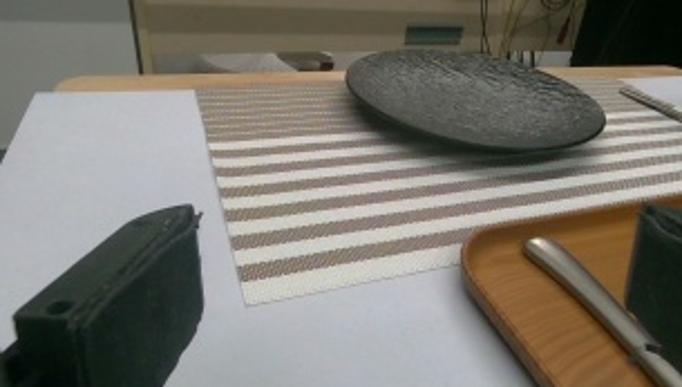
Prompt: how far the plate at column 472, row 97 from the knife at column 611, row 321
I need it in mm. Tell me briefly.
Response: Estimated: 255mm.

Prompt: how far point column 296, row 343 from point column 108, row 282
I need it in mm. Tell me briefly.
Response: Estimated: 132mm.

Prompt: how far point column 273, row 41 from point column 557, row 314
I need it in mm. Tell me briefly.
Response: Estimated: 1371mm.

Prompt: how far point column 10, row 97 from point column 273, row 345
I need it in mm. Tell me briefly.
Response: Estimated: 1373mm.

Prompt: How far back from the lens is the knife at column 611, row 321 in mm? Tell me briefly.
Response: Close to 201mm.

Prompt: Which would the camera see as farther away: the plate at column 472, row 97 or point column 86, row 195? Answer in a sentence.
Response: I'd go with the plate at column 472, row 97.

